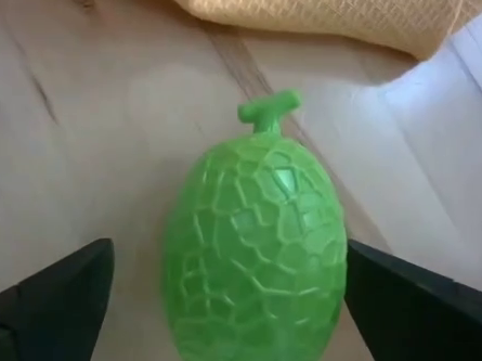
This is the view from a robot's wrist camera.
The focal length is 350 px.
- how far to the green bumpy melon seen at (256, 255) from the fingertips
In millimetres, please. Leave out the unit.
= 29
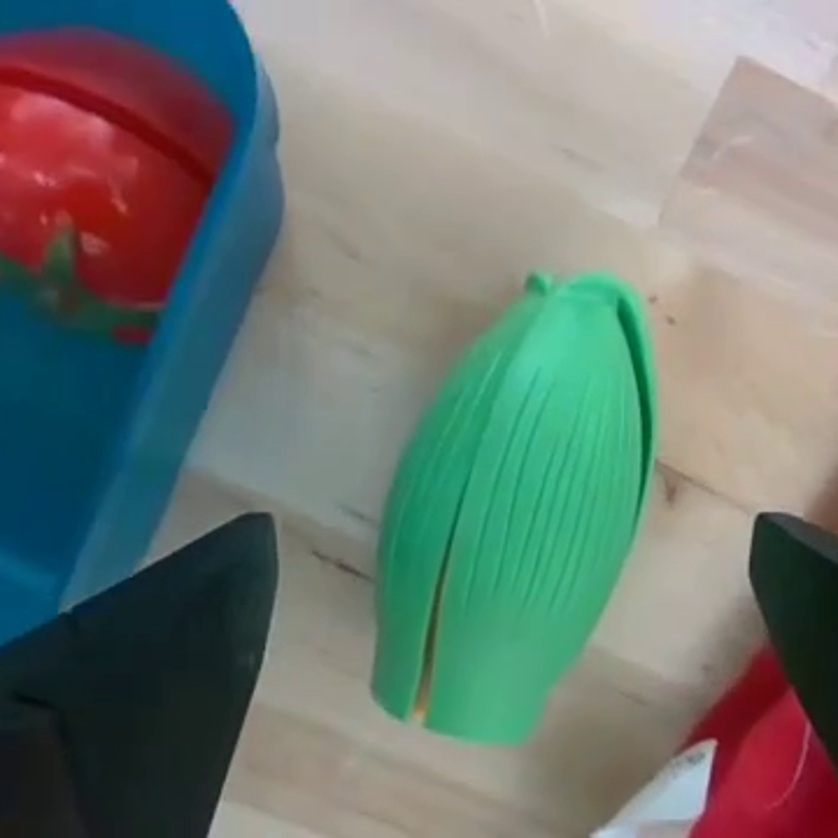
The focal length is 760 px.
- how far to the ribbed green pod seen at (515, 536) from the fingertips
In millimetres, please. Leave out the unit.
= 40
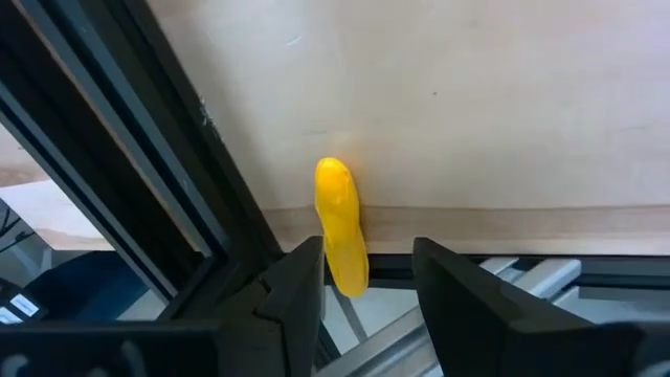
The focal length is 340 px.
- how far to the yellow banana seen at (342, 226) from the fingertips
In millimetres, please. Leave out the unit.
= 16
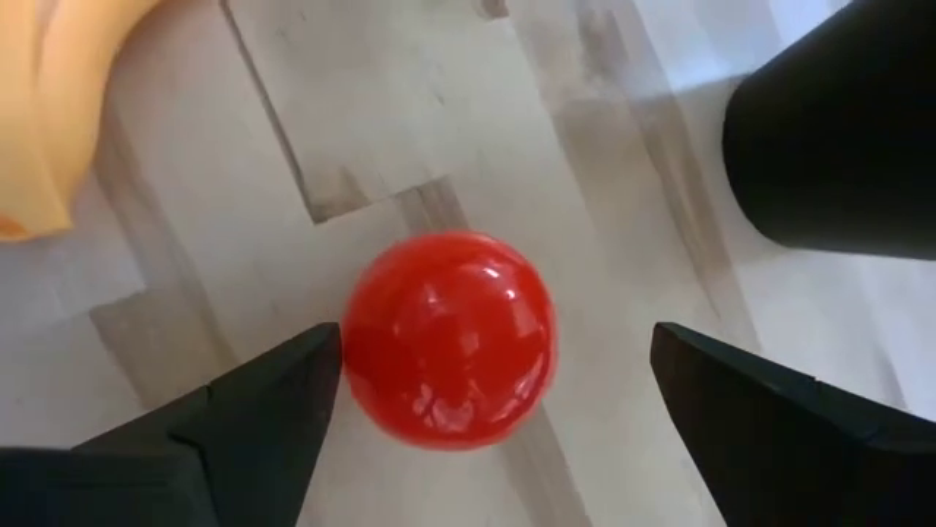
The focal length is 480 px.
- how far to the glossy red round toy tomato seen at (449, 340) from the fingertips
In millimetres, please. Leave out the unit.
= 14
